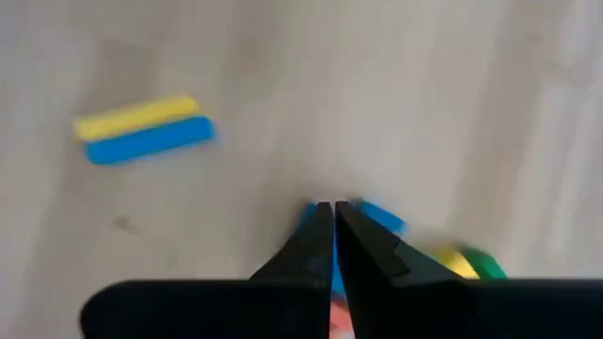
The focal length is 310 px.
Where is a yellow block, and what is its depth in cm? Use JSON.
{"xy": [133, 118], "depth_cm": 19.3}
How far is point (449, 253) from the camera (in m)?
0.218
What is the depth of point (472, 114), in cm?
22.9
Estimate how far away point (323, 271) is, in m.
0.062
